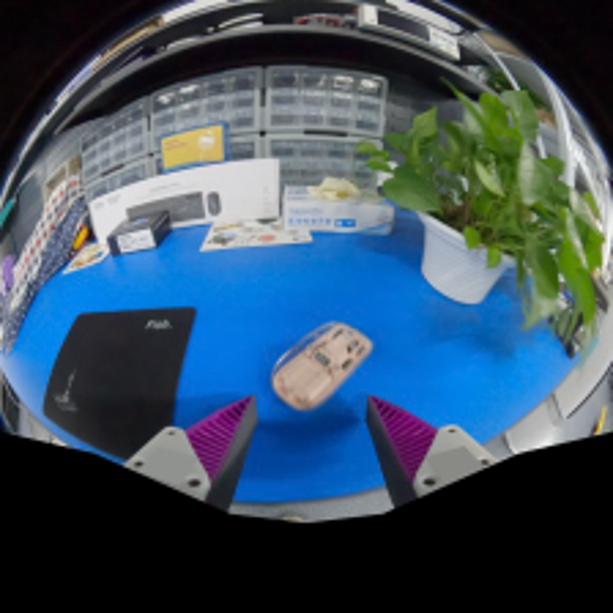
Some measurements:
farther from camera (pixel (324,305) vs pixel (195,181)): pixel (195,181)
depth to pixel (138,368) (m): 0.214
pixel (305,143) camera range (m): 0.463
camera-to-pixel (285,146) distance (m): 0.462
